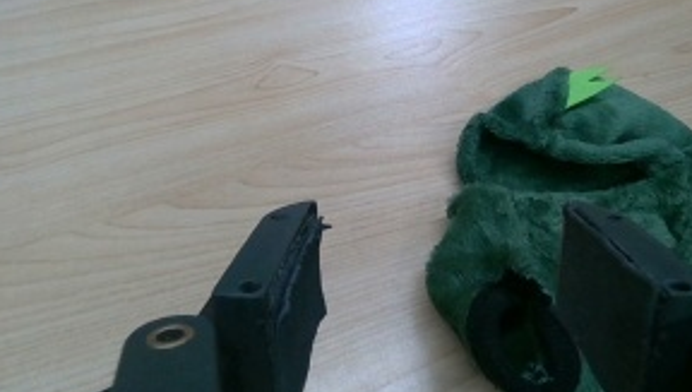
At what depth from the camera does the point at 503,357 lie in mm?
148

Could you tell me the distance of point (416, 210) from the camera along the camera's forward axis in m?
0.221

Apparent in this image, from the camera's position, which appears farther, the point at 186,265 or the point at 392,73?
the point at 392,73

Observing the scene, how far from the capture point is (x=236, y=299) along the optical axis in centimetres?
7.2

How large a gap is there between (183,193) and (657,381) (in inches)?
7.47

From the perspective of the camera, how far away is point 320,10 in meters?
0.294

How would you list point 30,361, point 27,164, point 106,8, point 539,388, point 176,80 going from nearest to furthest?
point 539,388
point 30,361
point 27,164
point 176,80
point 106,8

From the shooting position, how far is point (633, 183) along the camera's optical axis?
214 mm

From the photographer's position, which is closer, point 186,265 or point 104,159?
point 186,265

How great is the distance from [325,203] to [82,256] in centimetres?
9.4

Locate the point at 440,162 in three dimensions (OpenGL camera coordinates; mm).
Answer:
(44, 15, -237)

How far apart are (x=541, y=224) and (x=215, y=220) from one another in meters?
0.129

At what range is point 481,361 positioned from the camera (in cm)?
15.2

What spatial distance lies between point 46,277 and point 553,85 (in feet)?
0.733

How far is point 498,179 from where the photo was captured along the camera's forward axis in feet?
0.722

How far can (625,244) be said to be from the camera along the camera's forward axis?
0.078 m

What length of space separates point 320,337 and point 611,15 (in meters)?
0.266

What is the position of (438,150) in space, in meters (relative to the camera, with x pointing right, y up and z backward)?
(0.043, 0.021, -0.241)

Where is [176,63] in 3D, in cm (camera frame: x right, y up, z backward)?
(-8.2, 6.4, -26.3)

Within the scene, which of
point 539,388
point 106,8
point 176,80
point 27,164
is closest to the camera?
point 539,388

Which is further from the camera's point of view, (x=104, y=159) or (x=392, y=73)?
(x=392, y=73)

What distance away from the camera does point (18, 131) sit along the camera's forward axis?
0.234 metres

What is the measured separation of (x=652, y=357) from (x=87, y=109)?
24.4 cm
